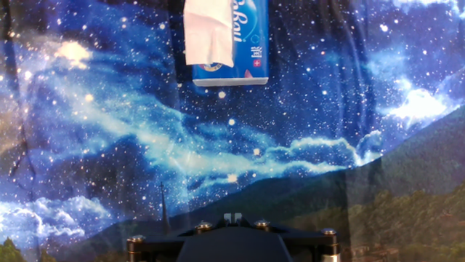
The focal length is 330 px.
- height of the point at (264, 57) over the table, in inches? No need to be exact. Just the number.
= 2
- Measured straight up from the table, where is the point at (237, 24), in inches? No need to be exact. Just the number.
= 2
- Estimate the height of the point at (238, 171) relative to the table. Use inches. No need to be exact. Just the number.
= 0
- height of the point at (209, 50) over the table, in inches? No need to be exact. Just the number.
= 2
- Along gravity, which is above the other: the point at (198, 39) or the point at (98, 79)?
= point at (198, 39)
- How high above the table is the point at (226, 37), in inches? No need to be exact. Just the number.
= 2
